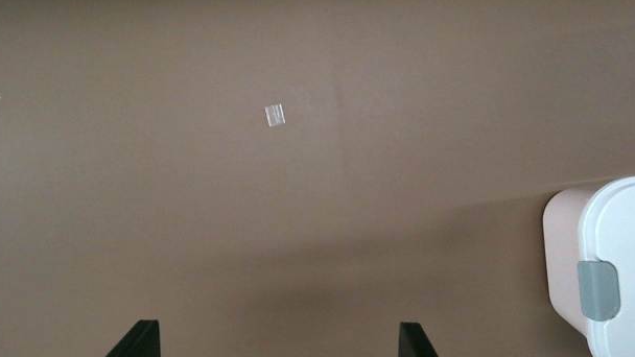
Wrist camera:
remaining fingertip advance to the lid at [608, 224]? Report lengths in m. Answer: 0.280 m
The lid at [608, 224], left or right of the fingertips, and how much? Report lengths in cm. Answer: right by 34.4 cm
